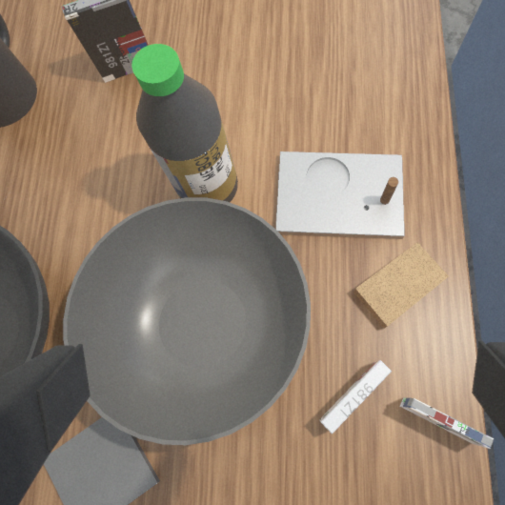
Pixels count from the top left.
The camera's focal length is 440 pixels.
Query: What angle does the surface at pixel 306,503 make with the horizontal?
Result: 0°
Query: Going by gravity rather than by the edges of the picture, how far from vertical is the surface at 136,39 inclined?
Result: 0°
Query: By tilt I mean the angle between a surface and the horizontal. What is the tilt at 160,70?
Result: 0°
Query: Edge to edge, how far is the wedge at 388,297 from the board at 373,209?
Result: 1.1 centimetres
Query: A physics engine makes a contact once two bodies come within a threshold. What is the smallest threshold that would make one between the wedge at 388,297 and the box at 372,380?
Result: 3.1 centimetres
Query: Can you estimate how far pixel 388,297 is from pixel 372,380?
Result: 7.6 centimetres
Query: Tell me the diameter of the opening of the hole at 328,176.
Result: 4.2 centimetres
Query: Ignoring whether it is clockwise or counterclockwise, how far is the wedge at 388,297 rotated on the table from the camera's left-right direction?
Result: 36°
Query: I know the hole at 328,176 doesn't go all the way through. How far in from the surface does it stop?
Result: 0.4 centimetres
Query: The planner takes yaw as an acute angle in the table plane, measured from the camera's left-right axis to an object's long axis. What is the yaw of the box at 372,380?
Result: 43°
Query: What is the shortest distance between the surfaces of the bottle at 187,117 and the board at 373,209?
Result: 4.1 centimetres
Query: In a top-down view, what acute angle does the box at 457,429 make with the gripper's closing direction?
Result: 28°
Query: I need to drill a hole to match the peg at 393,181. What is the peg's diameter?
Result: 0.9 centimetres
